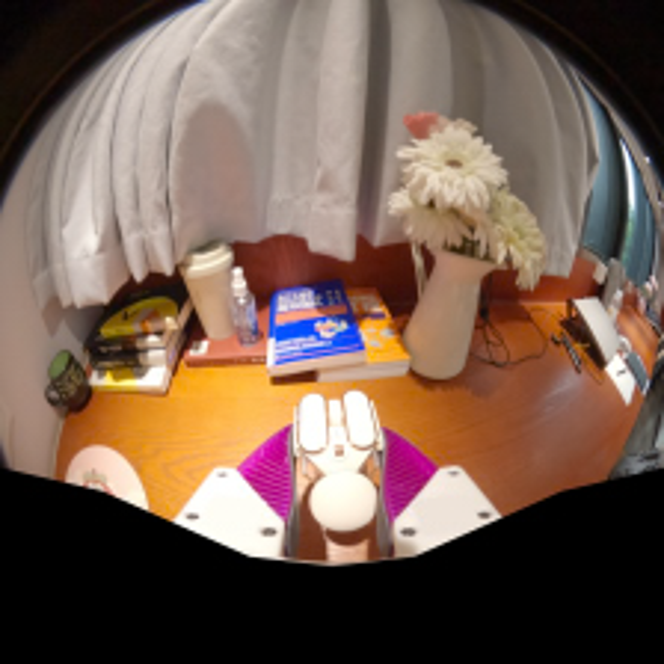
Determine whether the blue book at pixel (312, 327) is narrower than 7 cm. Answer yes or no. No
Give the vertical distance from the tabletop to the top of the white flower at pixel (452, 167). 37.0 cm
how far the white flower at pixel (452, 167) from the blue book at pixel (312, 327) 31.2 cm
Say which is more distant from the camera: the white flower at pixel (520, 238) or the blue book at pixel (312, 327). The blue book
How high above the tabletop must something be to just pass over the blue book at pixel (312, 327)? 6.2 cm
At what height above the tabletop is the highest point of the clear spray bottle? 15.7 cm
